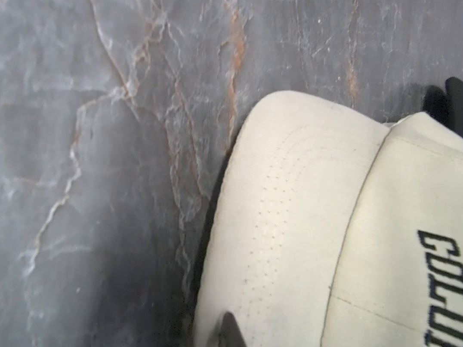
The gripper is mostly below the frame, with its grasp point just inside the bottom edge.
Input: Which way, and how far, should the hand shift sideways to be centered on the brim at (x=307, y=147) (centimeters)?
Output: right 4.7 centimeters
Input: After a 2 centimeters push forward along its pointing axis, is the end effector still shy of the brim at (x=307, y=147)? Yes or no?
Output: yes
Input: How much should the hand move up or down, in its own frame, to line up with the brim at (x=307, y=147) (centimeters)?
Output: up 3.7 centimeters
